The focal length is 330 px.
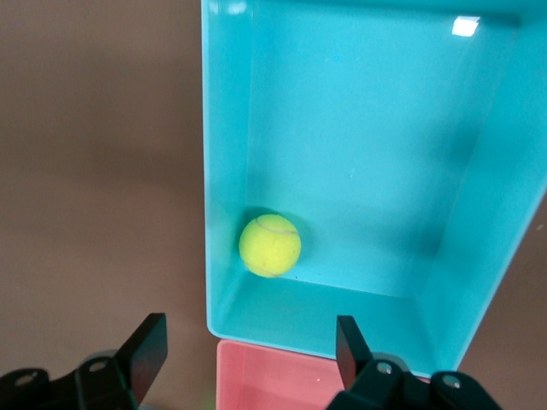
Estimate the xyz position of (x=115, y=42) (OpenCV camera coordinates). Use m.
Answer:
(-0.154, -0.158, 0.315)

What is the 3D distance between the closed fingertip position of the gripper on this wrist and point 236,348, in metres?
0.302

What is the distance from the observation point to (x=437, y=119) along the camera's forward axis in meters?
0.297

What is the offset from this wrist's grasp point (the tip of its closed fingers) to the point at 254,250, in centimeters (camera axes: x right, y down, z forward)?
(-1.0, -1.6, 16.2)

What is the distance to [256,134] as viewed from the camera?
332mm

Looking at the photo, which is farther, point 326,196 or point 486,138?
point 326,196

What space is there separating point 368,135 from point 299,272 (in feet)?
0.590

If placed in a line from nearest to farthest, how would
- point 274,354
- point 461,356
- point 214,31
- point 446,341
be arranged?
point 214,31, point 461,356, point 446,341, point 274,354

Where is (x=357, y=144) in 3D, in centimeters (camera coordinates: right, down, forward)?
(7.9, -6.0, 31.9)

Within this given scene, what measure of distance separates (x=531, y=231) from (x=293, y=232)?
239 millimetres

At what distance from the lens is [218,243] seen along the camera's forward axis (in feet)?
1.018

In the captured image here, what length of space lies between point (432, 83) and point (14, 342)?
745 millimetres

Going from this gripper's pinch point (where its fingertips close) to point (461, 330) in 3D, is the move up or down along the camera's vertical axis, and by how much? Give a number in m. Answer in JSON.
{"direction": "down", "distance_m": 0.049}

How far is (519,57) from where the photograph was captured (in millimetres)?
260

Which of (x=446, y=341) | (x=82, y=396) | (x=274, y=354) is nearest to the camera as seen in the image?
(x=82, y=396)

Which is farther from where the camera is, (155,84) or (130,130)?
(130,130)

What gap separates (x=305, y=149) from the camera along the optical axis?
1.083ft

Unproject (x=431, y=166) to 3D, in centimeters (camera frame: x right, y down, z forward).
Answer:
(15.0, -3.8, 31.7)

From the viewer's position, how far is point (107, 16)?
306 mm

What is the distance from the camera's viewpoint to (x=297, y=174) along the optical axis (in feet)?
1.129

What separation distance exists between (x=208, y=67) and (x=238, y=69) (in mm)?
57

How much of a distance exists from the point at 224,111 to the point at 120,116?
0.153 metres

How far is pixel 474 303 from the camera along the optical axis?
0.272 meters

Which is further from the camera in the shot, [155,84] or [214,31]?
[155,84]

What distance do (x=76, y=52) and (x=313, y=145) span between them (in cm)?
25.4

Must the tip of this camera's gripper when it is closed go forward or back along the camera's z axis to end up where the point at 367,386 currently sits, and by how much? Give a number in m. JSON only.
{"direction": "back", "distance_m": 0.065}

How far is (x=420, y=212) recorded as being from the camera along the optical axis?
1.113 feet
